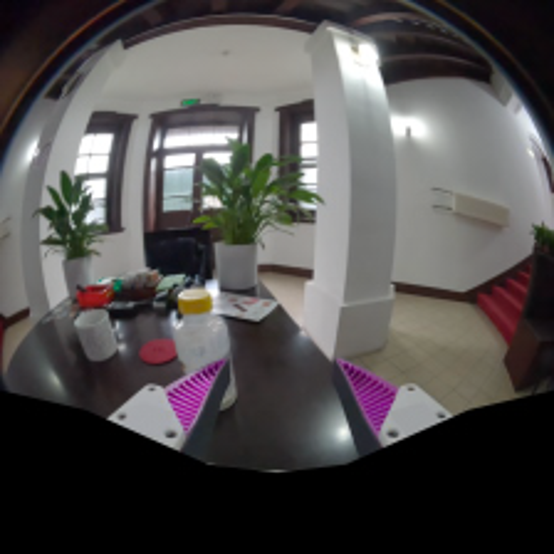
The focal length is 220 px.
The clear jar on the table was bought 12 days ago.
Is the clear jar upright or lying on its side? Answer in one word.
Upright
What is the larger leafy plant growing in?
The larger leafy plant is in a white pot.
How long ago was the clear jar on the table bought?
The clear jar was bought 12 days ago.
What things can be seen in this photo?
A dark table with potted plants, a white cup, a clear jar and a flat red disc, with white columns, windows and red stairs around it.
Say which is nearer to the lens: the white cup near (x=97, y=335) or the white column near (x=352, y=199). Format: JSON
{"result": "white cup"}
